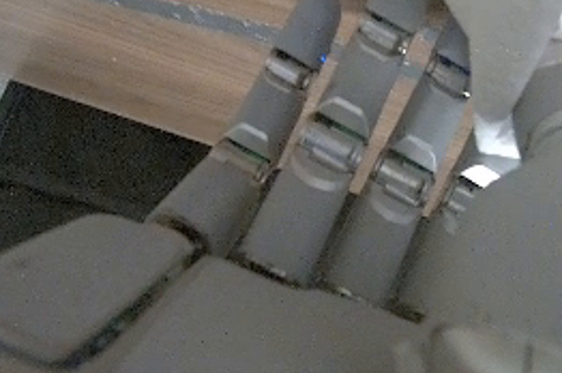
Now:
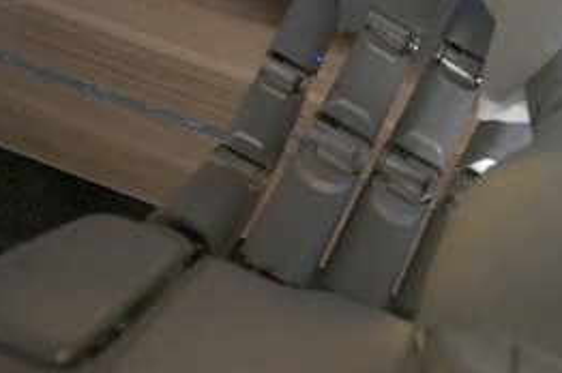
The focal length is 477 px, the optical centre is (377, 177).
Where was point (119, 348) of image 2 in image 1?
on the gripper
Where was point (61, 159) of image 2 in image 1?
[161, 117]
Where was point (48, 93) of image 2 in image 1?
[139, 30]
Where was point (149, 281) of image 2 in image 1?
on the gripper
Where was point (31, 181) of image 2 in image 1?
[136, 144]
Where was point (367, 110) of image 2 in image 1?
moved
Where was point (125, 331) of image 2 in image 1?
on the gripper
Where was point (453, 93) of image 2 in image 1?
moved
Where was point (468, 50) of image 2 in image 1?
moved
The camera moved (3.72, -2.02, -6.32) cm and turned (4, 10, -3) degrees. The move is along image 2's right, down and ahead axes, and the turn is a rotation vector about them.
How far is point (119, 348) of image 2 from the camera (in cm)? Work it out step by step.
In image 1: it moves with the camera, so can't triangulate
Depth ~ 5.9 cm
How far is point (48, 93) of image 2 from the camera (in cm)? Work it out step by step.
In image 1: (139, 30)
Lens distortion: small, but non-square pixels can throw off triangulation
Depth ~ 34.9 cm
